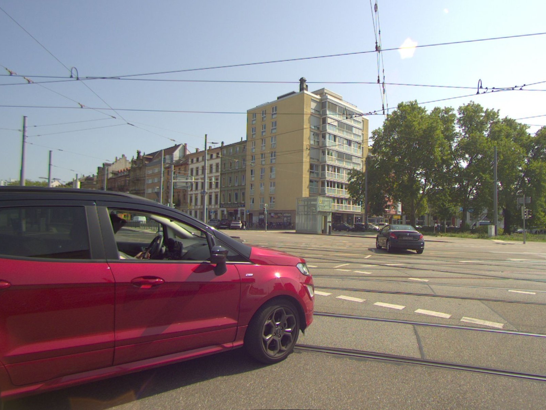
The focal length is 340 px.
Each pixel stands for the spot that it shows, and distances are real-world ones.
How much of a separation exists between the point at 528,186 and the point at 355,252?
4734 centimetres

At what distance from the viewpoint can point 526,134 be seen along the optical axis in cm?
5269

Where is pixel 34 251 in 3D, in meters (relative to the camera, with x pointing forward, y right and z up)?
(2.68, -1.83, -0.34)

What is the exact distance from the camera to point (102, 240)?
12.0 feet

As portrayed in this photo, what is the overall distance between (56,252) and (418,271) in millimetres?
8715

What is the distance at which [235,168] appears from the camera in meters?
70.2

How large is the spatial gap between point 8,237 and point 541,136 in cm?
6783

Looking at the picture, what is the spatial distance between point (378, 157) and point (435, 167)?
369 inches

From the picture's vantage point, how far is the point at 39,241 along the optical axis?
2.67 meters

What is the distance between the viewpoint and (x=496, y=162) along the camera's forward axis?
4615 centimetres

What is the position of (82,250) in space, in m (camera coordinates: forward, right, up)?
(3.82, -2.10, -0.49)

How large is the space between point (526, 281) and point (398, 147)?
44.3 m

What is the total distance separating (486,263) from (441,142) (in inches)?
1596

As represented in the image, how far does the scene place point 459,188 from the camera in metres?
49.3

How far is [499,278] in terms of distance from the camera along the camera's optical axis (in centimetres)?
829

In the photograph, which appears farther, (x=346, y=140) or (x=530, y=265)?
(x=346, y=140)

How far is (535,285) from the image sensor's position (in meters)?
7.48

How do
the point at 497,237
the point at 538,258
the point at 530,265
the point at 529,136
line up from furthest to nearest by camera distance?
the point at 529,136 > the point at 497,237 > the point at 538,258 > the point at 530,265

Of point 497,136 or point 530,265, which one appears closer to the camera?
point 530,265

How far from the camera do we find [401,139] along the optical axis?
50.8 metres

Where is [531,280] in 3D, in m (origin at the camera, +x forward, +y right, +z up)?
(8.08, 6.47, -1.81)

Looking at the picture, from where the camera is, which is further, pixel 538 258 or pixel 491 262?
pixel 538 258

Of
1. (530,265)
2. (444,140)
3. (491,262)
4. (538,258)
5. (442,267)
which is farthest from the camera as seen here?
(444,140)
